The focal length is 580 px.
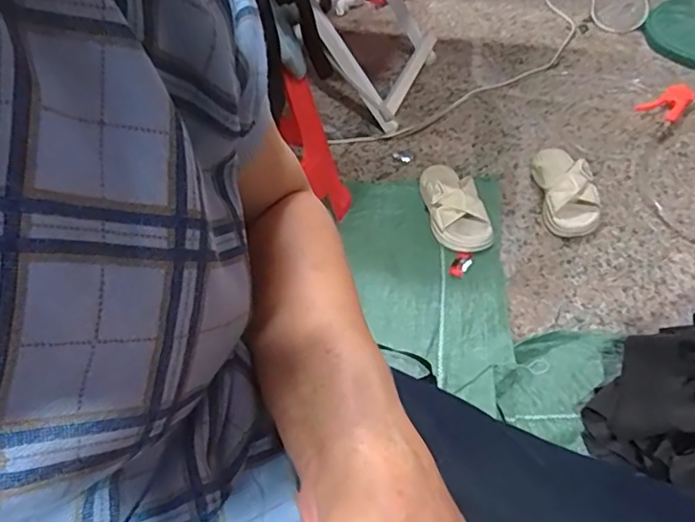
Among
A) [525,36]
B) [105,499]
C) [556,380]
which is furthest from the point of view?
[525,36]

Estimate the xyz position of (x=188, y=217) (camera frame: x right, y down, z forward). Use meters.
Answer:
(-0.059, -0.016, 0.214)

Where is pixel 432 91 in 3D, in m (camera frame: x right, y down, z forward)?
(0.211, -0.418, 1.433)

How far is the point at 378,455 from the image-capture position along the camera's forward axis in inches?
8.23

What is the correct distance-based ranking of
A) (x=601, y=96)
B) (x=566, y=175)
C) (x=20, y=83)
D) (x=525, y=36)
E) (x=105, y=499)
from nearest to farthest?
1. (x=20, y=83)
2. (x=105, y=499)
3. (x=566, y=175)
4. (x=601, y=96)
5. (x=525, y=36)

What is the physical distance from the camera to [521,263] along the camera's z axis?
3.369ft

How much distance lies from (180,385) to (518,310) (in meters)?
0.818

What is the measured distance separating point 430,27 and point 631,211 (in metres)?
0.855

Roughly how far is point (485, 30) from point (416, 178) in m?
0.657

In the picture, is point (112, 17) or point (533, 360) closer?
point (112, 17)

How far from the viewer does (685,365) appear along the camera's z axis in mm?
720

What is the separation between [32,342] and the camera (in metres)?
0.182

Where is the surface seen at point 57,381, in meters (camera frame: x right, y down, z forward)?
(-0.095, 0.039, 0.189)

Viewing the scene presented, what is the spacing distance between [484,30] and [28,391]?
1641 millimetres

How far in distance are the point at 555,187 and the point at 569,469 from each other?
2.532 ft

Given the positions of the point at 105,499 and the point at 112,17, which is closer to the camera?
the point at 112,17

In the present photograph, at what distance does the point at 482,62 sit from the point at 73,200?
1.452 meters

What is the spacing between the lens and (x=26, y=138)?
0.178m

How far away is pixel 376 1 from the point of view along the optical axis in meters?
1.753

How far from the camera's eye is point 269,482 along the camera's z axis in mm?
293

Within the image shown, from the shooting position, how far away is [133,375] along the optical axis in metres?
0.208

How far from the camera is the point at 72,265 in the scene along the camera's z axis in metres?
0.188

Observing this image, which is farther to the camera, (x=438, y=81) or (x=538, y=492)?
(x=438, y=81)
